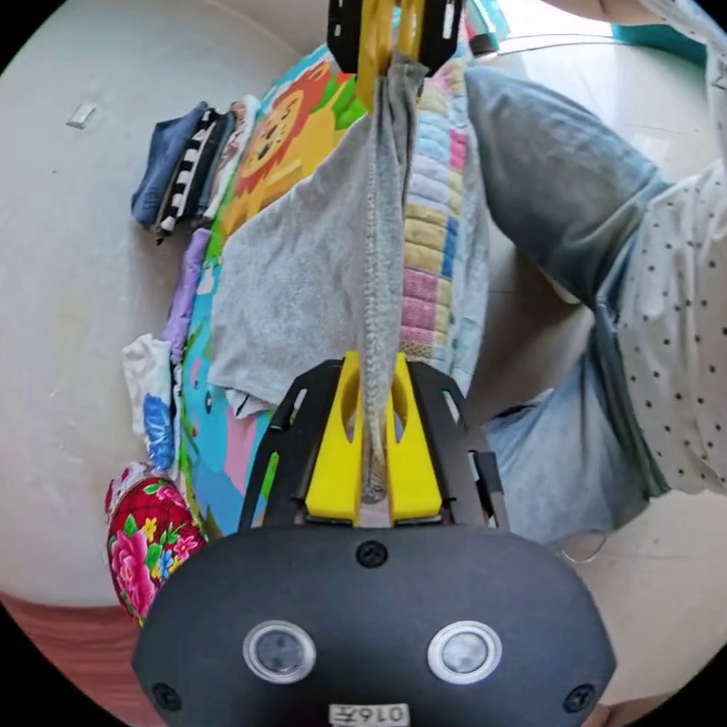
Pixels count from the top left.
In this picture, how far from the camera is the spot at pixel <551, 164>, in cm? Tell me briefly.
Roughly 26.5 cm.
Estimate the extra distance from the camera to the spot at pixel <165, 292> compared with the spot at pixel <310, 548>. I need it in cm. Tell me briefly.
Just about 89.7 cm.
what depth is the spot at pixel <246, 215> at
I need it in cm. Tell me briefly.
51.4 cm or so.
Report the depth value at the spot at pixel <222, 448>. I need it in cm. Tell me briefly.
Looks like 50.9 cm.
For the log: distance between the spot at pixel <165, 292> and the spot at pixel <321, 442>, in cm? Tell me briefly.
They're about 127.4 cm apart.
